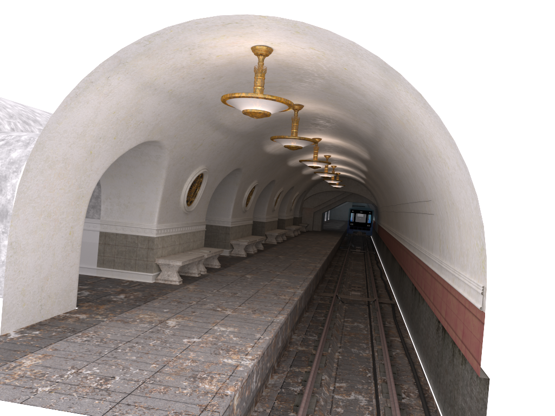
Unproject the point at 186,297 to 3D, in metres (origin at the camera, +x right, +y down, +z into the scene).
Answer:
(-1.72, 1.68, 9.06)

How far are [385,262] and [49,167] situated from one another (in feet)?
64.7

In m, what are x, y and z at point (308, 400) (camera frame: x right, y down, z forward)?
(0.45, 2.81, 7.01)

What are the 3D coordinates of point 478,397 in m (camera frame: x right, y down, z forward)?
(2.23, 2.10, 5.31)

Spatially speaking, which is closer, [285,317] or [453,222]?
[453,222]

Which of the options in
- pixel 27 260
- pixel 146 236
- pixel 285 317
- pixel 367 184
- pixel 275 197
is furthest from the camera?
pixel 367 184

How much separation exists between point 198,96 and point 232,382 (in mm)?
4950

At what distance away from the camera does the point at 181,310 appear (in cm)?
798

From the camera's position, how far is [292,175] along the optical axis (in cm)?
2326

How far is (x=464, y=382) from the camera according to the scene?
19.8 ft

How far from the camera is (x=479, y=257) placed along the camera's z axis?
526cm

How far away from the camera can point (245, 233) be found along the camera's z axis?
1829 centimetres

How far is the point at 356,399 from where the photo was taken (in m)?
7.77

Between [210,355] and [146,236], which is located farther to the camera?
[146,236]

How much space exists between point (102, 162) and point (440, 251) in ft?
18.3

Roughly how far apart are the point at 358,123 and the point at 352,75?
3567mm

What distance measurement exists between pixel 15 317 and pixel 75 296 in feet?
4.28

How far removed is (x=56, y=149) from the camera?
6.28 m

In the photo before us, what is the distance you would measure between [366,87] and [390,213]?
1422 centimetres

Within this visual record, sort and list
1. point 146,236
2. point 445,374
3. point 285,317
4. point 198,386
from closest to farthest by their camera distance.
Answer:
point 198,386 < point 445,374 < point 285,317 < point 146,236

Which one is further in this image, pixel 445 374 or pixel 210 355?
pixel 445 374

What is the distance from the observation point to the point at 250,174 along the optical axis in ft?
53.3

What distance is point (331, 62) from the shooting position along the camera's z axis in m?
6.47
